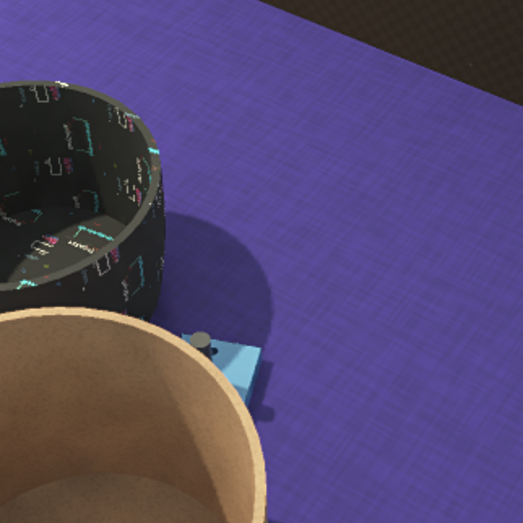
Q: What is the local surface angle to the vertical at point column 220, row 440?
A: ~1°.
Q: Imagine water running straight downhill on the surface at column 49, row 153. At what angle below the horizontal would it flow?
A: ~84°.
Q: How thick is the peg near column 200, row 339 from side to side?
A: ~0.4 inches.
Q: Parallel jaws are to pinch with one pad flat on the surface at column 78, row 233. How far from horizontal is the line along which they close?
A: ~90°.
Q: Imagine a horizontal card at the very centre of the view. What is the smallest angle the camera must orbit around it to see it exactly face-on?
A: ~41°.
